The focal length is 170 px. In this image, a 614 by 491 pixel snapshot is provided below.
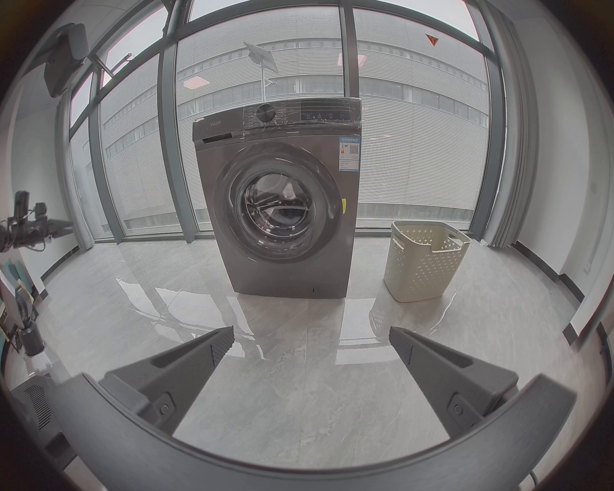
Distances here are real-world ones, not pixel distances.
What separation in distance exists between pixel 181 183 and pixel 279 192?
1.255 meters

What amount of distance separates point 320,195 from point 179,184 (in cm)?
138.5

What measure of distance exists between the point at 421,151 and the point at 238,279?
155.1cm

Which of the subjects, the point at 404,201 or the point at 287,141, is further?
the point at 404,201

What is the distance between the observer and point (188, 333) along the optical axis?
612mm

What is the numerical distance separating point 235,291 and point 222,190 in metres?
0.536

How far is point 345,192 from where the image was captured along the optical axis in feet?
1.779

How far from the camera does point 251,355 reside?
21.80 inches

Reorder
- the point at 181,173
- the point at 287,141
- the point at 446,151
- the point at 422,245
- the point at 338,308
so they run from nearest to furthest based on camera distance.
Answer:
the point at 287,141 → the point at 422,245 → the point at 338,308 → the point at 446,151 → the point at 181,173

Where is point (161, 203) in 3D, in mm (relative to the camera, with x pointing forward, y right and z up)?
(1352, -1521, 436)

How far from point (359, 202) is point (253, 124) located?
1.036m

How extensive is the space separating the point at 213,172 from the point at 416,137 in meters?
1.370

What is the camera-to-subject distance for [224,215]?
0.604 metres

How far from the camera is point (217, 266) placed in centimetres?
107.8

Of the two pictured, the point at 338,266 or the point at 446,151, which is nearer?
the point at 338,266

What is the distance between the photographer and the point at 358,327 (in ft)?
2.165

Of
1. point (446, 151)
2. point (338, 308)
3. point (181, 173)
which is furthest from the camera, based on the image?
point (181, 173)

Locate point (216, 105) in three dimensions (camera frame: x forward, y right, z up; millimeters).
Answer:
(946, -720, 1099)

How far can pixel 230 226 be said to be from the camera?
0.632 m

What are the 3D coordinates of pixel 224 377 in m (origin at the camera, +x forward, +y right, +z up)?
(0.467, -0.307, -0.481)

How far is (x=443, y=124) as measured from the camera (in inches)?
35.19

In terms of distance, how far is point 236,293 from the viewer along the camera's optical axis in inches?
33.64

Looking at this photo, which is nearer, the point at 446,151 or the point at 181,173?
the point at 446,151
